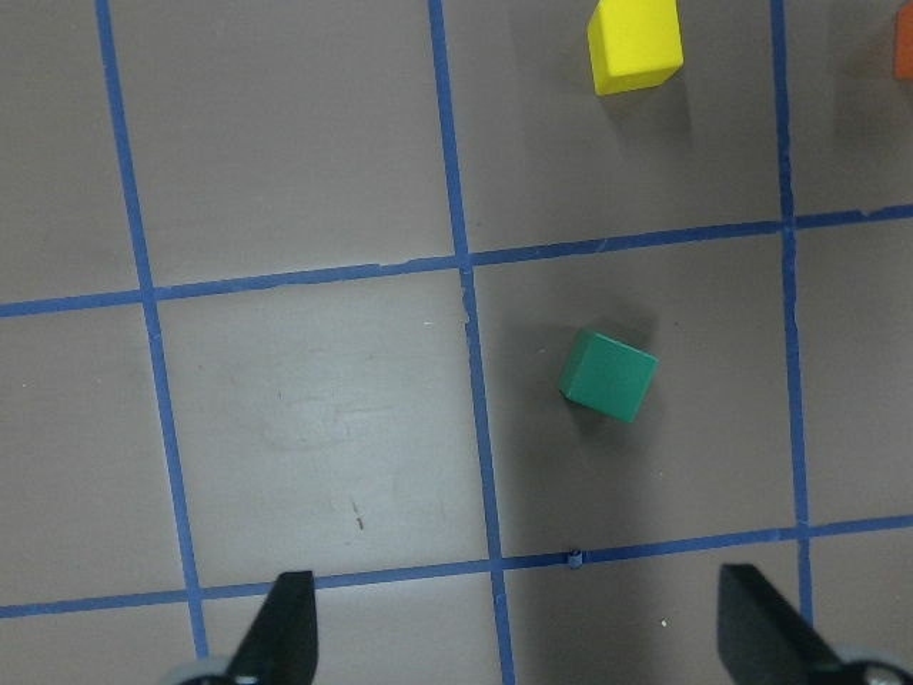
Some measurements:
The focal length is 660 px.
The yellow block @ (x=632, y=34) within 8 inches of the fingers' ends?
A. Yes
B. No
B

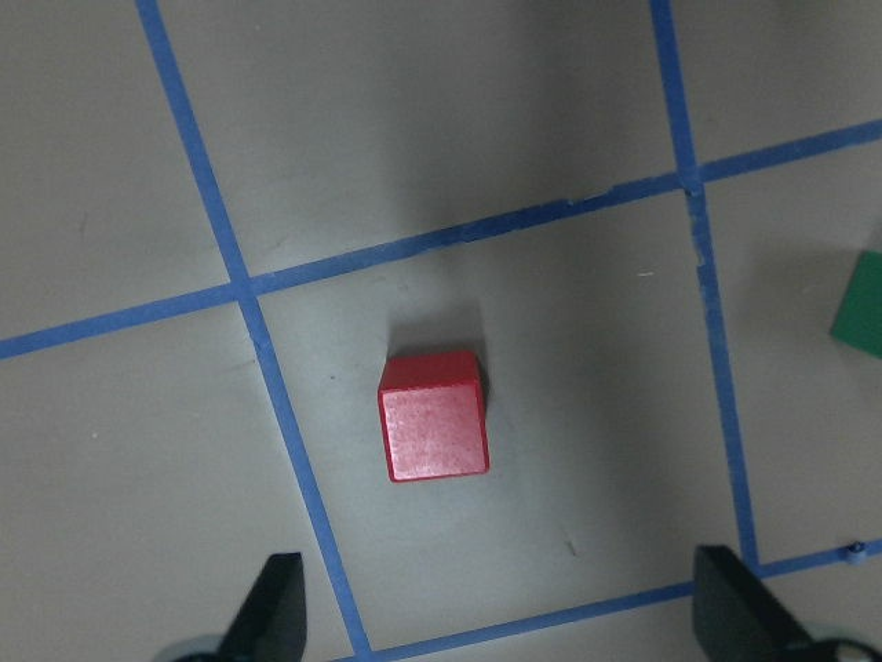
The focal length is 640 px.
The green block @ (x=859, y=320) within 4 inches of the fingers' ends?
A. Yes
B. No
B

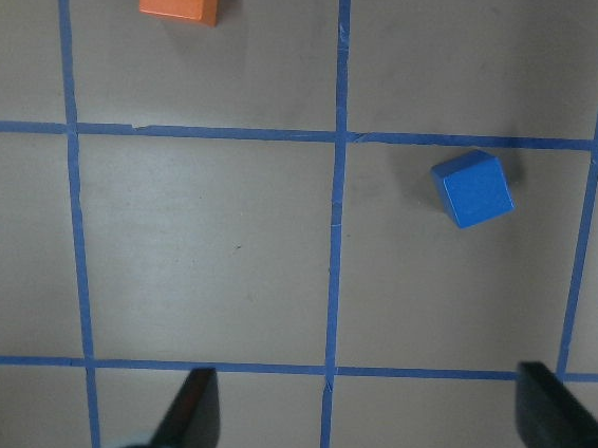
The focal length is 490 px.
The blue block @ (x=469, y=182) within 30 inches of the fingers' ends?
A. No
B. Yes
B

